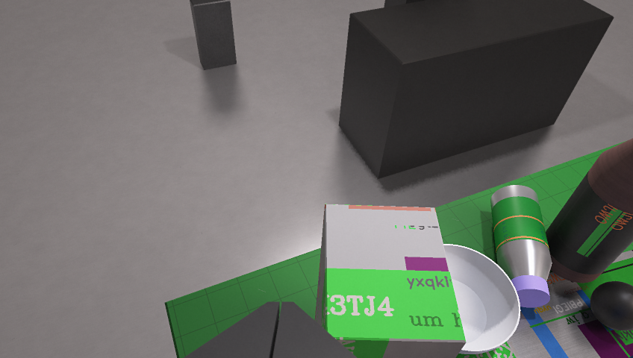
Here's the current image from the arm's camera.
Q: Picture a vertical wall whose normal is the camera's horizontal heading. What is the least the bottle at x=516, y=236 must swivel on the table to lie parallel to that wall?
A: 79°.
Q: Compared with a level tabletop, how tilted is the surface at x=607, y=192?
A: 90°.
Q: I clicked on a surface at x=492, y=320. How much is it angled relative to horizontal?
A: 45°.
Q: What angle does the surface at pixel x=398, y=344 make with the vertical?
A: 0°.
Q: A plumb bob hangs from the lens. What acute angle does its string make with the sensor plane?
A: 47°.
